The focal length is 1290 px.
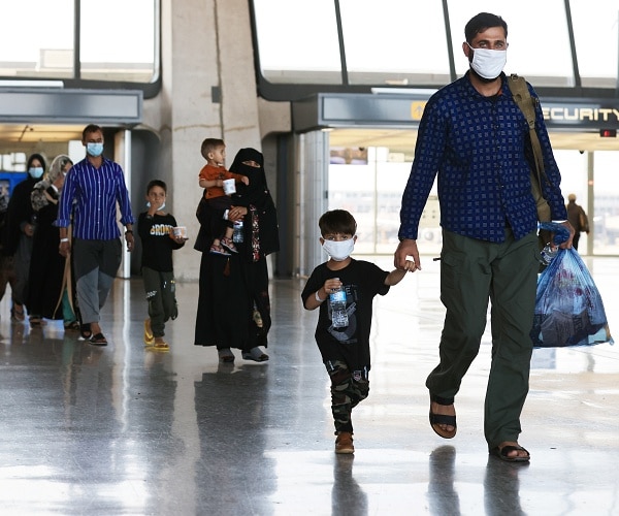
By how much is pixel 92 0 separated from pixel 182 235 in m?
12.7

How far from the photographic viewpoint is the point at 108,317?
12.2 metres

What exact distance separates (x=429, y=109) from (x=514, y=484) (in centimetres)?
156

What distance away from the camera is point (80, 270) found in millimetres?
9602

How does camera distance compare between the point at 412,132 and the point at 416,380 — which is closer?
the point at 416,380

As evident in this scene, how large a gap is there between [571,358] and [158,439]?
158 inches

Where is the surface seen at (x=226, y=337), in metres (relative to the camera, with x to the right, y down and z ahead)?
(-0.55, 0.53, 8.54)

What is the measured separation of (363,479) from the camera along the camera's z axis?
470cm

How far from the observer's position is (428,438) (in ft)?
18.4

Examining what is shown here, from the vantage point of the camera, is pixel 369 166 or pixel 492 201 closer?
pixel 492 201

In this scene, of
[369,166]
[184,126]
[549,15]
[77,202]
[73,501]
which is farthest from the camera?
[369,166]

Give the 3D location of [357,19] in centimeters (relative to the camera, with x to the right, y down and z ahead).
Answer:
(84, -420, 2266)

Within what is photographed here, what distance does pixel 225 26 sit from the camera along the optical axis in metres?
20.0

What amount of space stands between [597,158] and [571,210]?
565 centimetres

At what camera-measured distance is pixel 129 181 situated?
67.1 feet

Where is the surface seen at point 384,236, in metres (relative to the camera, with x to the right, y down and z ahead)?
(1.85, -0.52, 31.78)

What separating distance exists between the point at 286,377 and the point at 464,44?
3055 millimetres

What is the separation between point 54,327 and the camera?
11.5 meters

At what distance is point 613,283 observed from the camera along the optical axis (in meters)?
19.2

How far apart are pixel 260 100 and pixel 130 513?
56.5 ft

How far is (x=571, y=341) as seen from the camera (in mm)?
6117

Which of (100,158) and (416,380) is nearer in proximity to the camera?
(416,380)

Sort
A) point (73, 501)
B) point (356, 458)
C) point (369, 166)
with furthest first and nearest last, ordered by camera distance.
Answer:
1. point (369, 166)
2. point (356, 458)
3. point (73, 501)
